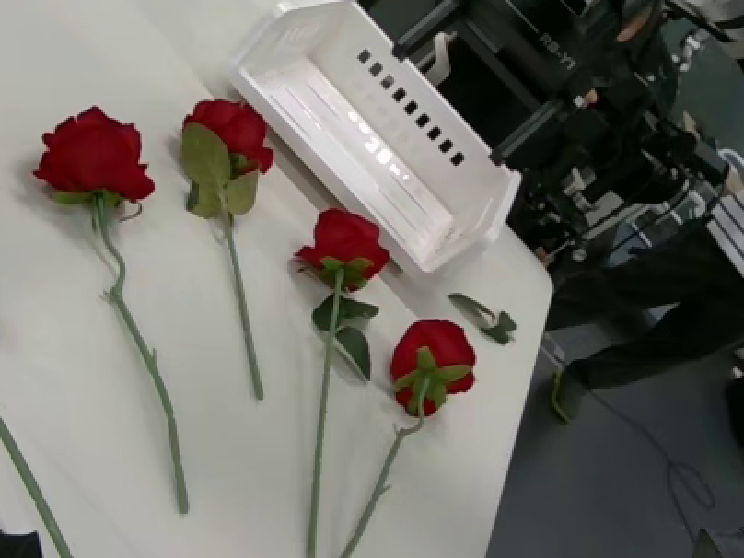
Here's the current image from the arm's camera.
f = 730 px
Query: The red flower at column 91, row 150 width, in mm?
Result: around 70 millimeters
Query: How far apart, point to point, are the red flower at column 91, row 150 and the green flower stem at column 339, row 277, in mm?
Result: around 269 millimeters
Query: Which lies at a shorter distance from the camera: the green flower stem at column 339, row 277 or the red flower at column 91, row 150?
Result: the red flower
